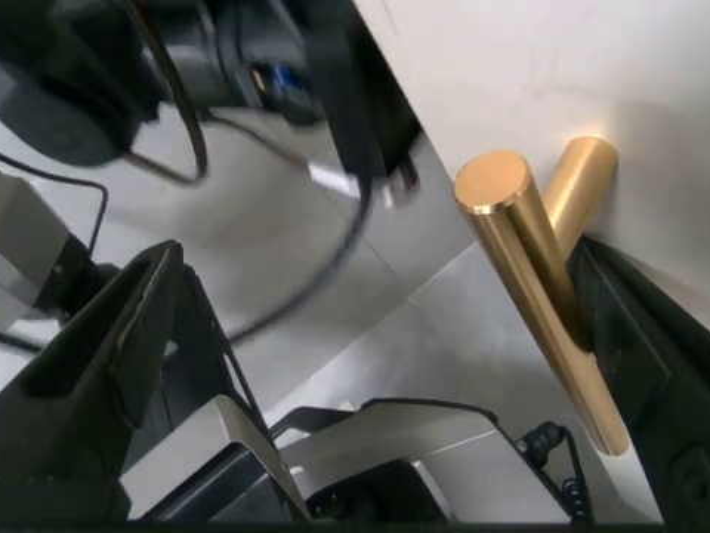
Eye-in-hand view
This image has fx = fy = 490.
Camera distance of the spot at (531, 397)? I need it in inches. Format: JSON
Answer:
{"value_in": 29.8}
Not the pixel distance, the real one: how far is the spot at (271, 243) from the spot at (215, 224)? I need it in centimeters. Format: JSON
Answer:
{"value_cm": 9.4}
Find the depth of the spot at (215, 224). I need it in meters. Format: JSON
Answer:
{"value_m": 0.690}
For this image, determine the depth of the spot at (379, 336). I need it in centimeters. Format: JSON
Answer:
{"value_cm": 98.4}
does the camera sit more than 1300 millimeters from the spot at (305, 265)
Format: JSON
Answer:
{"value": false}
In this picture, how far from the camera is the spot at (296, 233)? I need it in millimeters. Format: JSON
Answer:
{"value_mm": 744}
